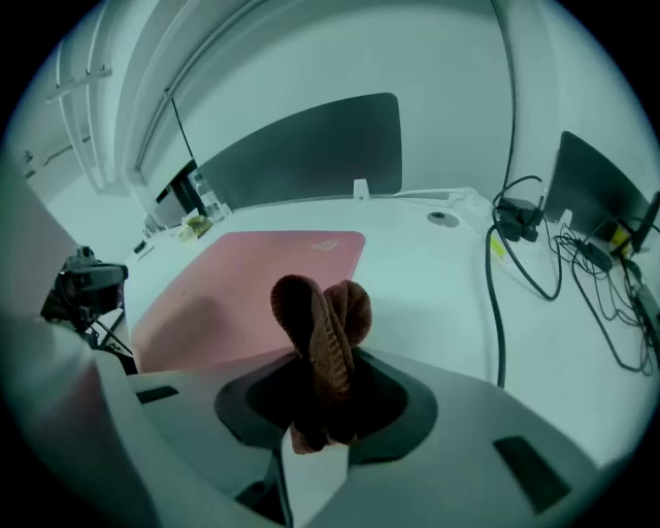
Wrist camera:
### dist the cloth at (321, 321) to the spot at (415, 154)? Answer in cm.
40.4 cm

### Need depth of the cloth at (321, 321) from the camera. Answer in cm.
8.0 cm

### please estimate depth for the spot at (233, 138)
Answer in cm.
62.4 cm

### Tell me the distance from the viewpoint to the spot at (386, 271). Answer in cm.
20.4 cm

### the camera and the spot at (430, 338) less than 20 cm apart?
yes

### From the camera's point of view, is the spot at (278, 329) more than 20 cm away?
no

